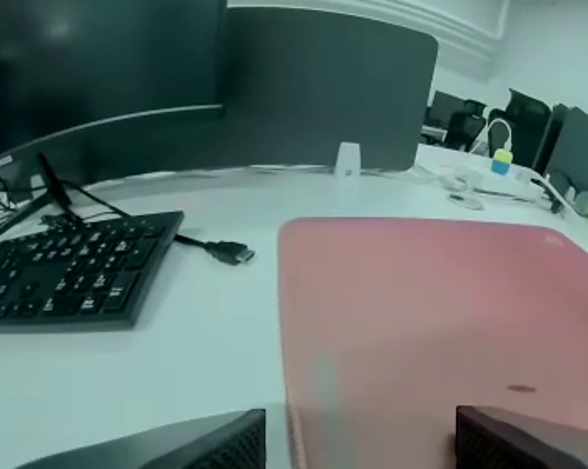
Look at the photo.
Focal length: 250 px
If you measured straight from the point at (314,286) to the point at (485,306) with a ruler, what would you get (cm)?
About 13.1 centimeters.
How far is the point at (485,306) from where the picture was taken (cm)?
I'd say 14.5 centimeters.
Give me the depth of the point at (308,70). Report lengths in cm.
Roughly 35.7 centimeters from the viewpoint.
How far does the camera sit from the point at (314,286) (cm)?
Its depth is about 17.8 centimeters.
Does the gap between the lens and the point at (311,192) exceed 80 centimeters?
No.
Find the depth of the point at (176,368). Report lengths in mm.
124 millimeters.
